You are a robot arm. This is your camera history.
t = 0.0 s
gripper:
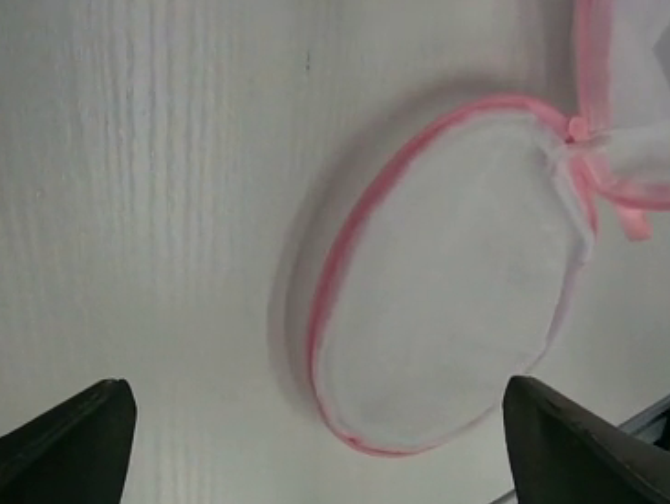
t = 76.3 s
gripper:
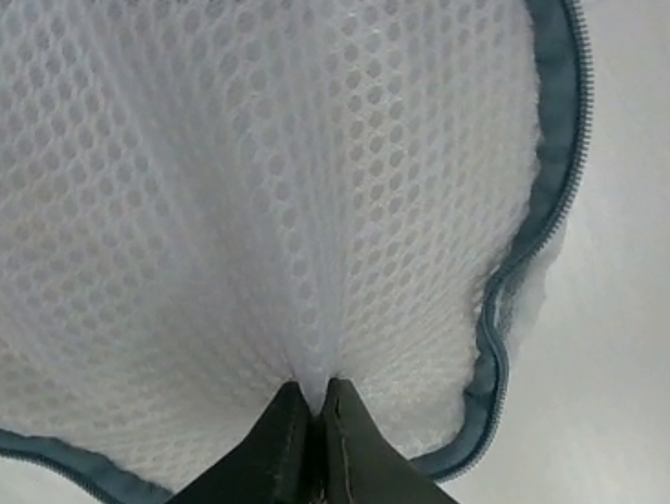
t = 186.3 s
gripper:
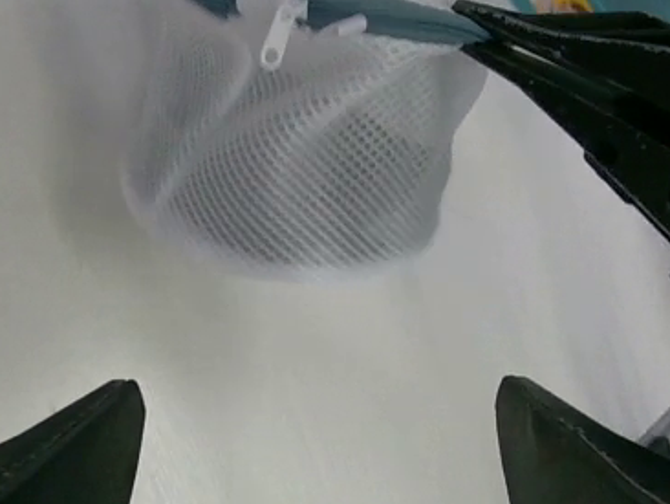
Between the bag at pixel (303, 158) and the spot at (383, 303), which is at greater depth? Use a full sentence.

Between the spot at (383, 303) and the bag at pixel (303, 158), the one that lies farther from the camera is the spot at (383, 303).

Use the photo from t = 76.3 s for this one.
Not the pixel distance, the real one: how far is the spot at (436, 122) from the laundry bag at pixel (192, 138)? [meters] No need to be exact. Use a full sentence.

As the crow flies, the spot at (436, 122) to the laundry bag at pixel (192, 138) is 0.05 m.

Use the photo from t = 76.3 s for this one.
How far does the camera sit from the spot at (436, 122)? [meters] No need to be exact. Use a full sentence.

The camera is separated from the spot at (436, 122) by 0.15 m.

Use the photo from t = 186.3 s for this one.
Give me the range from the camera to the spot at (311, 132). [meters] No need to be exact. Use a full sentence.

The distance between the lens and the spot at (311, 132) is 0.27 m.

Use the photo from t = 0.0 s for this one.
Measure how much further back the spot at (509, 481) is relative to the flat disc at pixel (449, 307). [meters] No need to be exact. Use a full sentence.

Behind the flat disc at pixel (449, 307), at a greater camera distance, sits the spot at (509, 481), by 0.11 m.

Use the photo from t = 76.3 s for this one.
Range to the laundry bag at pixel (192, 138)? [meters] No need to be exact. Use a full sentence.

The laundry bag at pixel (192, 138) lies at roughly 0.14 m from the camera.

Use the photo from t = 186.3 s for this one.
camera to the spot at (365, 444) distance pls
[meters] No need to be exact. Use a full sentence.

The estimated depth of the spot at (365, 444) from the camera is 0.49 m.

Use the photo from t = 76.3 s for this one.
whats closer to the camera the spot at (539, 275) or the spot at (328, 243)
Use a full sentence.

Comparing the spot at (539, 275) and the spot at (328, 243), the smaller distance from the camera belongs to the spot at (328, 243).

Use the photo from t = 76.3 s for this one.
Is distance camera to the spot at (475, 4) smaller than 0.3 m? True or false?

true

